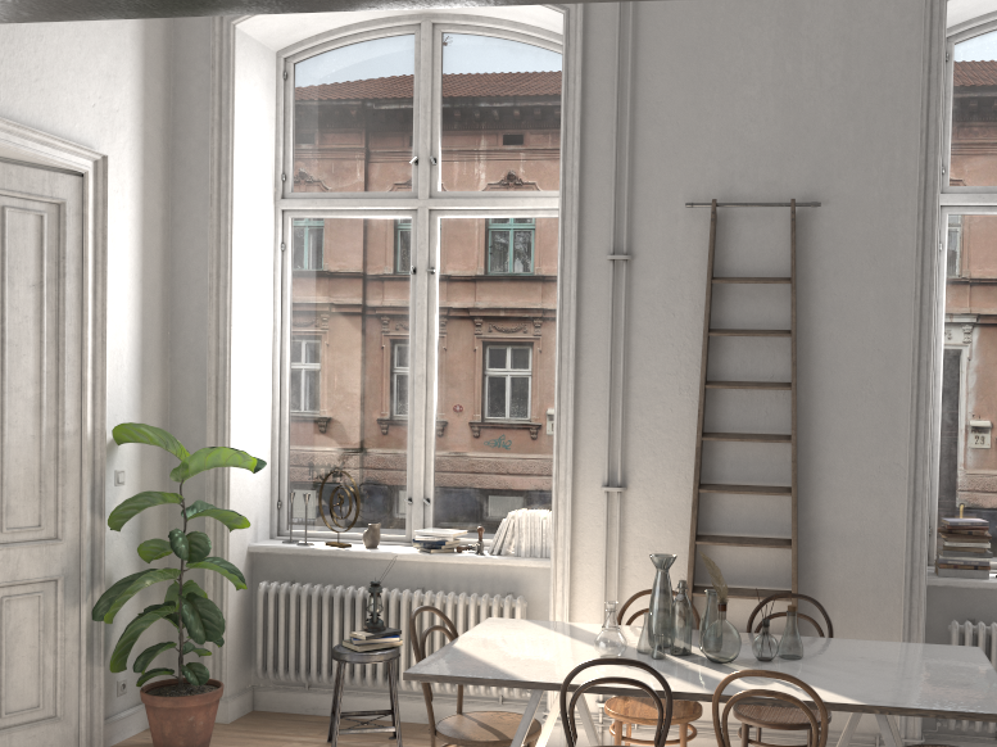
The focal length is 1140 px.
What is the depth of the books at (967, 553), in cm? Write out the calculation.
Edges: (939, 552), (991, 552)
Physical size ~ 26.8 cm
Size in the image = 991 - 939 = 52 px
Distance from the camera = focal length * physical size / size in the image = 1140 * 26.8 / 52 = 587.5 cm
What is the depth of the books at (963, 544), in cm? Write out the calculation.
Edges: (941, 544), (991, 546)
Physical size ~ 25.2 cm
Size in the image = sqrt((991 - 941)**2 + (546 - 544)**2) = 50 px
Distance from the camera = focal length * physical size / size in the image = 1140 * 25.2 / 50 = 574.6 cm
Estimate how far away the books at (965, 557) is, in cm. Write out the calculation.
Edges: (937, 557), (992, 557)
Physical size ~ 27.8 cm
Size in the image = 992 - 937 = 55 px
Distance from the camera = focal length * physical size / size in the image = 1140 * 27.8 / 55 = 576.2 cm
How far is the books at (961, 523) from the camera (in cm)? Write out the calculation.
Edges: (939, 522), (988, 523)
Physical size ~ 25.0 cm
Size in the image = sqrt((988 - 939)**2 + (523 - 522)**2) = 49 px
Distance from the camera = focal length * physical size / size in the image = 1140 * 25.0 / 49 = 581.6 cm
